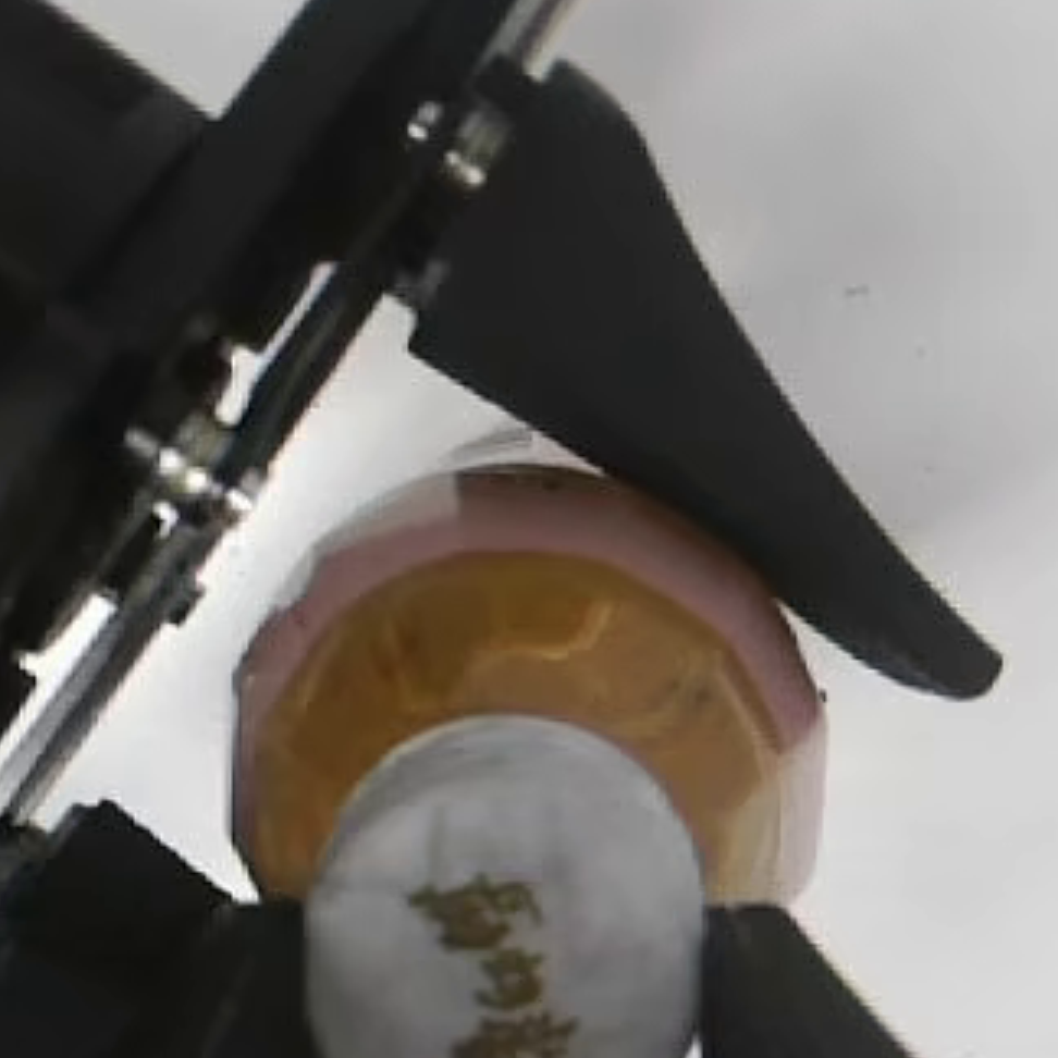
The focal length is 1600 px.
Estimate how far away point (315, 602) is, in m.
0.159
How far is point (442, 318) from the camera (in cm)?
14.7
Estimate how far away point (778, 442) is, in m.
0.149
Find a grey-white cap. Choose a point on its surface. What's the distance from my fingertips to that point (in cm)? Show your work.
Where the fingertips would meet: at (508, 1031), depth ~ 12.1 cm
Grey-white cap: at (504, 909), depth ~ 11.0 cm
Forward = object depth - fingertip depth = 11.0 - 12.1 = -1.1 cm
Right of the fingertips ~ 0.0 cm
Down from the fingertips ~ -1.1 cm
Straight-line distance = sqrt(forward**2 + right**2 + down**2) = sqrt((-1.1)**2 + 0.0**2 + (-1.1)**2) = 1.6 cm
